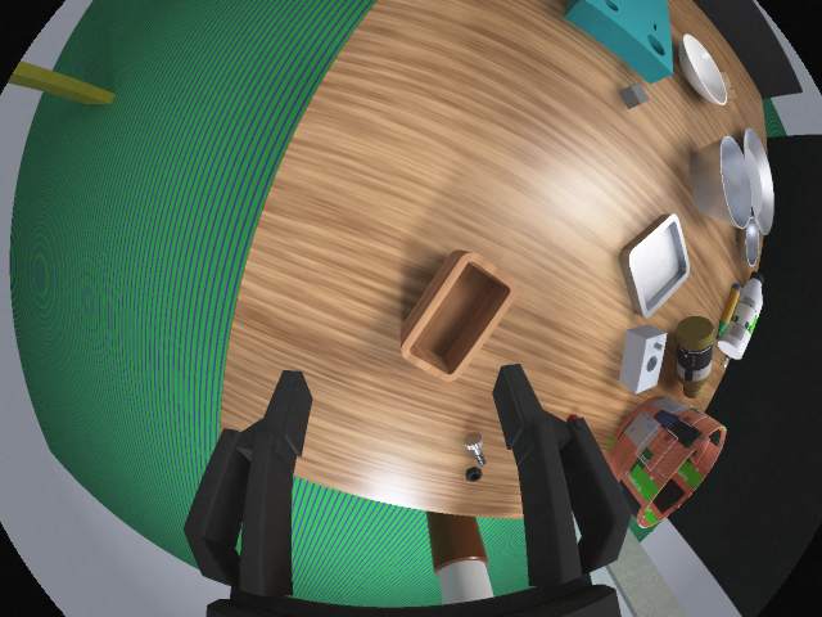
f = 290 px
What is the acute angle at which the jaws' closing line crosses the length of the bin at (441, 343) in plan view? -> 56°
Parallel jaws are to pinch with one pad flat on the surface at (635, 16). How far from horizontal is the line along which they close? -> 90°
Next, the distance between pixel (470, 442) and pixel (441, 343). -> 10.7 cm
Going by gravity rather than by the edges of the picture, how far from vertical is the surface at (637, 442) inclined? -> 8°
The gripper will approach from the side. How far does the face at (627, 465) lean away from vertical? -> 7°
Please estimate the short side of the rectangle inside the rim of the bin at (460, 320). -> 3.8 cm
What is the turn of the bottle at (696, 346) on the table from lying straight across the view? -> 62°
